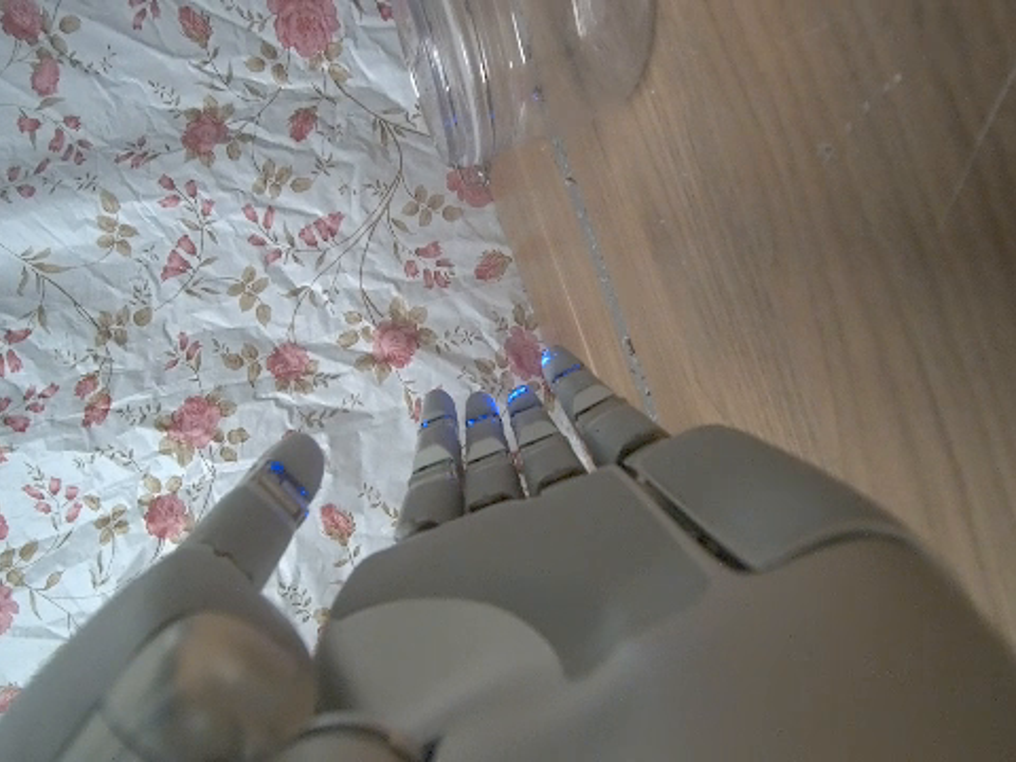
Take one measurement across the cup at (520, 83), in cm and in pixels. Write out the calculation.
True size ≈ 9.4 cm
Edges: (418, 83), (640, 83)
Size in the image = 640 - 418 = 222 px
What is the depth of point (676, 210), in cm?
21.3
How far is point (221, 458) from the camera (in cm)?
52.6
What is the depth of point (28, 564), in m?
0.537
